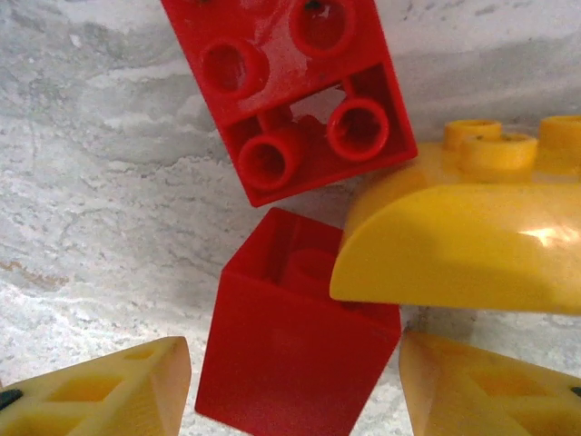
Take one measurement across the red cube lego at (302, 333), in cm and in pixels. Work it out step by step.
Actual size ≈ 3.1 cm
Edge pixels: (215, 304), (387, 362)
Size in pixels = √((387 - 215)² + (362 - 304)²) = 182 px
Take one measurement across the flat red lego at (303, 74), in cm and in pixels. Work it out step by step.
Actual size ≈ 3.0 cm
Edge pixels: (207, 104), (388, 49)
Size in pixels = √((388 - 207)² + (104 - 49)²) = 189 px
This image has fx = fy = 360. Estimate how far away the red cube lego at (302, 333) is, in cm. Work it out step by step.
Distance = focal length × actual size / size in pixels = 360 × 3.1 / 182 = 6.1 cm
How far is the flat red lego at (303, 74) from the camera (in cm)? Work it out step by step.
Distance = focal length × actual size / size in pixels = 360 × 3.0 / 189 = 5.7 cm
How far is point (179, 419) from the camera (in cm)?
8.8
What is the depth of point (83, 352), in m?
0.127
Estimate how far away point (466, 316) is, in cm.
8.7
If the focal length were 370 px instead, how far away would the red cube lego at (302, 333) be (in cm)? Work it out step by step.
Distance = focal length × actual size / size in pixels = 370 × 3.1 / 182 = 6.3 cm
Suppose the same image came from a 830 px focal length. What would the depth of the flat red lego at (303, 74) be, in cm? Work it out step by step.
Distance = focal length × actual size / size in pixels = 830 × 3.0 / 189 = 13.2 cm
